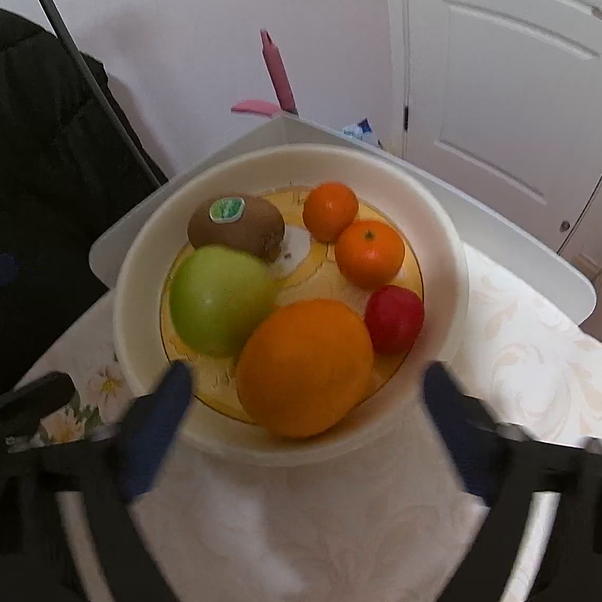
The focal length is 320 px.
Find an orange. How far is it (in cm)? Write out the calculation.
Pixel: (369, 249)
Endpoints: (349, 280), (389, 225)
Apparent size = √((389 − 349)² + (280 − 225)²) = 68 px
Actual size ≈ 3.6 cm
Distance = focal length × actual size ÷ apparent size = 320 × 3.6 ÷ 68 = 16.9 cm
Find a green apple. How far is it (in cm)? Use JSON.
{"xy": [223, 292], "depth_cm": 13.9}
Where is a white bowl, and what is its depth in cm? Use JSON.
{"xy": [378, 182], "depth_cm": 19.4}
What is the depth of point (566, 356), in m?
0.13
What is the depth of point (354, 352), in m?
0.12
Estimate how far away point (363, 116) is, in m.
0.99
